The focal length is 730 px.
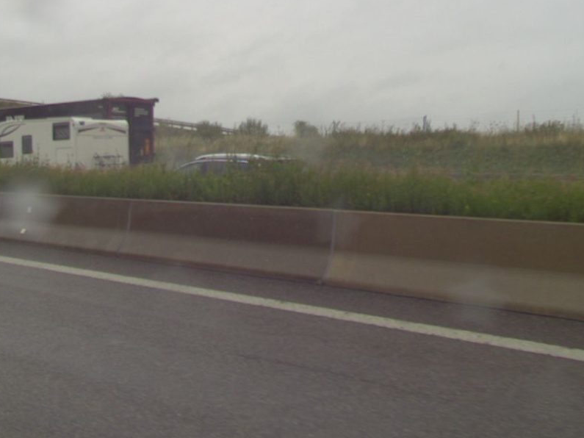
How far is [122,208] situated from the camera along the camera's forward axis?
11048 mm

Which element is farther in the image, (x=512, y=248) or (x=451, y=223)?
(x=451, y=223)

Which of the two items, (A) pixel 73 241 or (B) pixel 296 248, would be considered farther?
(A) pixel 73 241

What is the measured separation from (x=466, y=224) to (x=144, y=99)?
71.9 ft

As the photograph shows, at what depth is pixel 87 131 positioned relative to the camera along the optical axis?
22832 millimetres

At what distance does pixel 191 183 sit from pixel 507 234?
16.2 feet

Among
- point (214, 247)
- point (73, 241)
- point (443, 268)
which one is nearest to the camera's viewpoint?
point (443, 268)

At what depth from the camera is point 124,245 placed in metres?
10.4

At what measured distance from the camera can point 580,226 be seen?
7317 millimetres

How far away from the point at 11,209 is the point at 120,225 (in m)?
2.95

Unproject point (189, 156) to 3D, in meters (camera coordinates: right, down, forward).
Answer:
(-1.49, -0.87, 10.41)

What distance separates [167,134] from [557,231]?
56.8 ft

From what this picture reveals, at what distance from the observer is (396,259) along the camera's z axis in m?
7.87

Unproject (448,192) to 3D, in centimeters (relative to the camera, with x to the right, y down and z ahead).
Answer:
(167, -28, 802)

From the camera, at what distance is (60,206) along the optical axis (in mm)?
11443

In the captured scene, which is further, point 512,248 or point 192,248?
point 192,248

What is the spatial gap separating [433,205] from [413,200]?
485 millimetres

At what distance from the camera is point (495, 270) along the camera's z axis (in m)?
7.21

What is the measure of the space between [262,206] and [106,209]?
2479 millimetres

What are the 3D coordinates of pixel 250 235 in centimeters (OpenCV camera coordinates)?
(-52, 19, 909)

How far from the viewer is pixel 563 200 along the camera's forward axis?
7.63 m

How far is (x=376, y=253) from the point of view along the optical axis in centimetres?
799

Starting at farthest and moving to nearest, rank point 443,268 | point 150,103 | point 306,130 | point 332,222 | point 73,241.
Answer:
point 306,130 → point 150,103 → point 73,241 → point 332,222 → point 443,268
